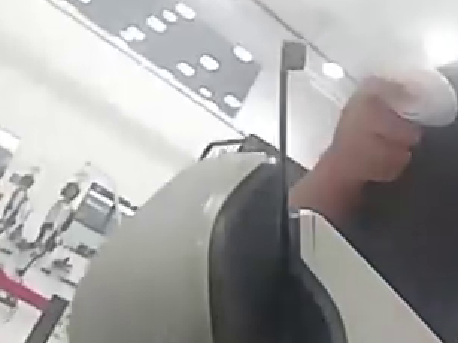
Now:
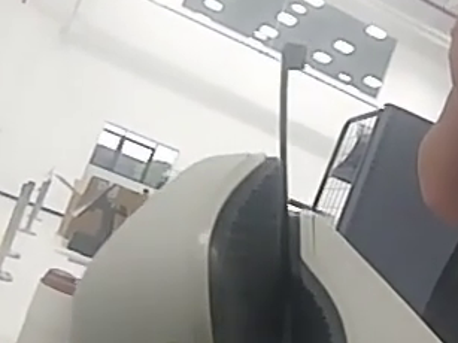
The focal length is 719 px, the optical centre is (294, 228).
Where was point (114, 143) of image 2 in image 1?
out of view
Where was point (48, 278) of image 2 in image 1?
out of view
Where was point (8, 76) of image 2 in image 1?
out of view
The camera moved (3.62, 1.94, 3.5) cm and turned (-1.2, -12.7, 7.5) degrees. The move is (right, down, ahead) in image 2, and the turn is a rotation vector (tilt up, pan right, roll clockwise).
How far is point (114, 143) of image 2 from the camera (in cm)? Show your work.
In image 1: out of view, so can't triangulate
Depth: about 746.6 cm
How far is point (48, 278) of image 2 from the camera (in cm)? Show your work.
In image 1: out of view, so can't triangulate
Depth: about 89.4 cm
